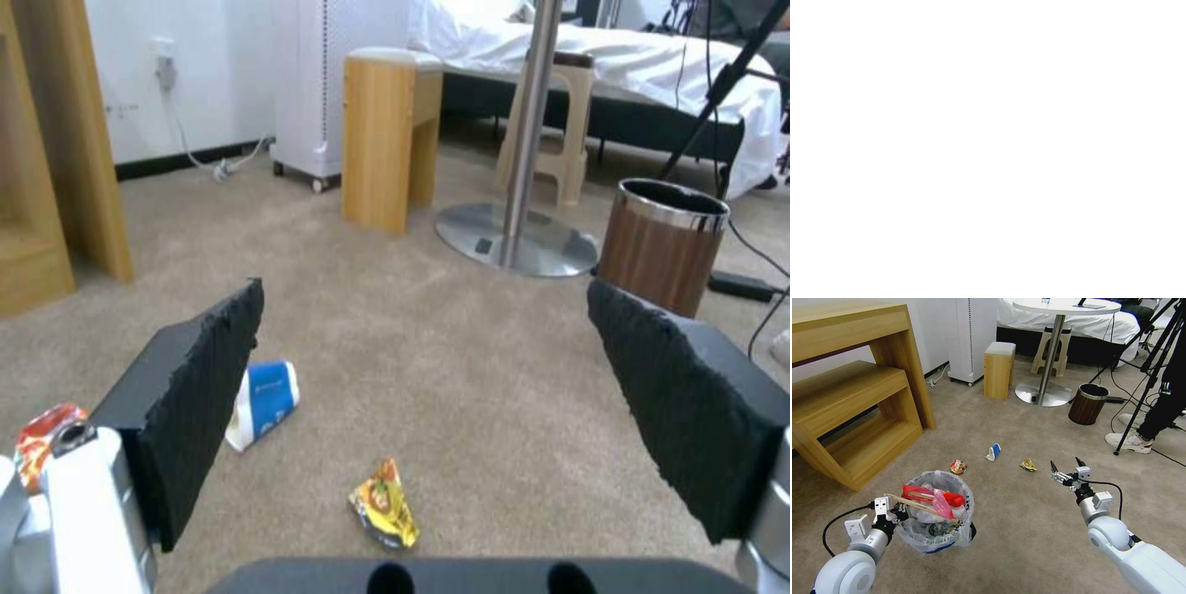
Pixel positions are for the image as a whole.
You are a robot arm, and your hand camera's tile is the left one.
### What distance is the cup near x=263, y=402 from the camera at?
0.616 m

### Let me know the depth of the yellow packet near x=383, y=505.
0.529 m

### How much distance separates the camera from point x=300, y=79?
1.504 m

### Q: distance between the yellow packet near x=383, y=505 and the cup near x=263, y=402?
0.226 m

